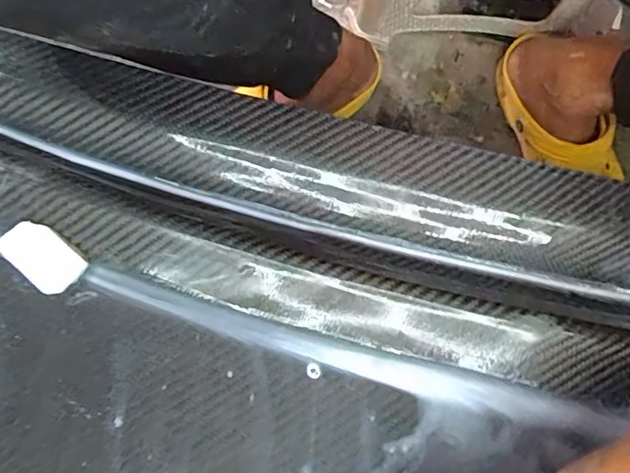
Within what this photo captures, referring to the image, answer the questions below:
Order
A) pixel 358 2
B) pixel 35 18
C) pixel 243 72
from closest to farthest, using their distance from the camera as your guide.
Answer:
1. pixel 35 18
2. pixel 243 72
3. pixel 358 2

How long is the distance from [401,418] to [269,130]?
190mm

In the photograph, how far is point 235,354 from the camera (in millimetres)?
316

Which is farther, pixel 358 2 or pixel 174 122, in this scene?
pixel 358 2

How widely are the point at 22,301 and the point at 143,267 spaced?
7.3 cm

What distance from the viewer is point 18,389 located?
302mm

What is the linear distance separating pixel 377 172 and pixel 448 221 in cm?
5.6

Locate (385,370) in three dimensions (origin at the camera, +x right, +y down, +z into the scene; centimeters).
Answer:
(4.1, 7.8, 31.9)

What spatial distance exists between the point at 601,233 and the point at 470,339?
0.113m

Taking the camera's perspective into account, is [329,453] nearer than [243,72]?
Yes

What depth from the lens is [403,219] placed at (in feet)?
1.146

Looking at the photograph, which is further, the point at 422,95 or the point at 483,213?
the point at 422,95

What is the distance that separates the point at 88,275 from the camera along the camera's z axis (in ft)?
1.042

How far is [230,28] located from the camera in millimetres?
367

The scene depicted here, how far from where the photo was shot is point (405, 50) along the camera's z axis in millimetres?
670

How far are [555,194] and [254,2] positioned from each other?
0.238 meters

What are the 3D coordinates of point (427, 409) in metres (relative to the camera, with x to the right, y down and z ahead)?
(0.065, 0.100, 0.317)

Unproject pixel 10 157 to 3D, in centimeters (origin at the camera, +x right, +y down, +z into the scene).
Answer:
(-18.2, -4.7, 32.0)

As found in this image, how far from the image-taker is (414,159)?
345mm

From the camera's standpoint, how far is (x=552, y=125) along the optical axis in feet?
1.931

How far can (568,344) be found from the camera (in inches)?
12.59

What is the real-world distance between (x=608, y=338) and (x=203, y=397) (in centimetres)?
23.5

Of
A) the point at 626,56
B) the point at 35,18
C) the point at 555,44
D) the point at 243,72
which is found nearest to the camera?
the point at 35,18
